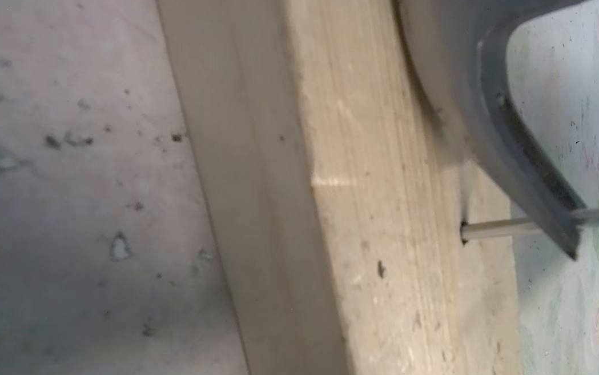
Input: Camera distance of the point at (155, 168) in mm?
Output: 92mm
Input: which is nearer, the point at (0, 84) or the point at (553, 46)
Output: the point at (0, 84)
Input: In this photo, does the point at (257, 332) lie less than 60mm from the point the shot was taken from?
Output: no
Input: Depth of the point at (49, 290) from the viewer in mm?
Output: 78mm
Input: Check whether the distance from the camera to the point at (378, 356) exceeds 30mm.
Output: yes
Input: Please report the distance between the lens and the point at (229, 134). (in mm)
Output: 84mm
